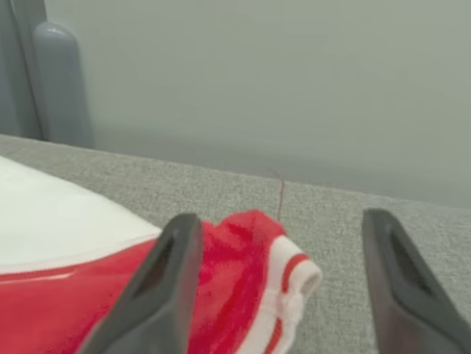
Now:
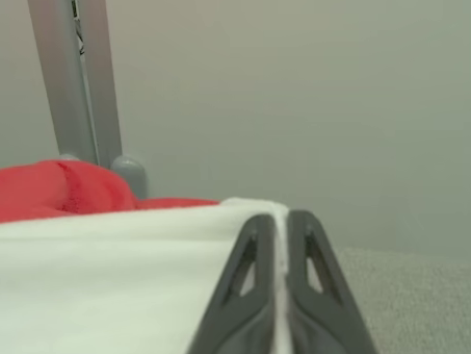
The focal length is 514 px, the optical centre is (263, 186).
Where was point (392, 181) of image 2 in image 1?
[375, 85]
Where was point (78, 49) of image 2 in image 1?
out of view
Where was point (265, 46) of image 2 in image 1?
out of view
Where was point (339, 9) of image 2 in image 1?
out of view
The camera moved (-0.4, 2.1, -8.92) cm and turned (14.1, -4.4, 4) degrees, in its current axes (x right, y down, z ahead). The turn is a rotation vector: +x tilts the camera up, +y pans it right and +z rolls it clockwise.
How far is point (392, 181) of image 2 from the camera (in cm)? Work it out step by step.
Same point in image 1: (375, 85)
Lens distortion: small
Corrected for the turn = (375, 85) rotated by (-14.1, 4.4, -4) degrees = (412, 203)
Shift in y = 203 - 181 = 22 px
Pixels from centre = 203 - 186 = 17 px
Depth = (focal length × move down - pixels from centre × move ahead) / shift = (514 × 2.1 - 17 × (-8.92)) / 22 = (1079.4 - (-151.64)) / 22 = 1231.04 / 22 = 56.0 cm
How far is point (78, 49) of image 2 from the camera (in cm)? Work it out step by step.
Same point in image 1: out of view, so can't triangulate
Estimated depth ≈ 52.2 cm
